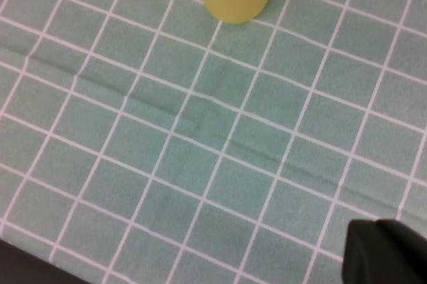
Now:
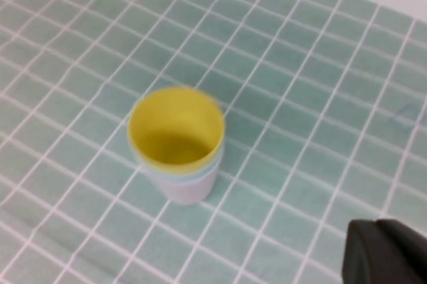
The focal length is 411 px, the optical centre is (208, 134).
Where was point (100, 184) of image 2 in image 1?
out of view
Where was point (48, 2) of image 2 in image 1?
out of view
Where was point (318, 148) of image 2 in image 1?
out of view
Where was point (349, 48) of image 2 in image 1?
out of view
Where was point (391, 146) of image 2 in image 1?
out of view
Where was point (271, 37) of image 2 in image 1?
out of view
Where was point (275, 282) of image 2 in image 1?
[247, 56]
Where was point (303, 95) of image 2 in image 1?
out of view
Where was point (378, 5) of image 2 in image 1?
out of view
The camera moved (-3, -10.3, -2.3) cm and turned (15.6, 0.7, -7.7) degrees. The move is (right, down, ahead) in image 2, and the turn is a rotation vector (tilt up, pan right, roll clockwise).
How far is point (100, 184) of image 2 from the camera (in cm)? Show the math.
Match in image 1: out of view, so can't triangulate
Depth ≈ 43.1 cm
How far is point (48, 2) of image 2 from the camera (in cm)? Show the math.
Match in image 1: out of view, so can't triangulate
Depth ≈ 54.8 cm
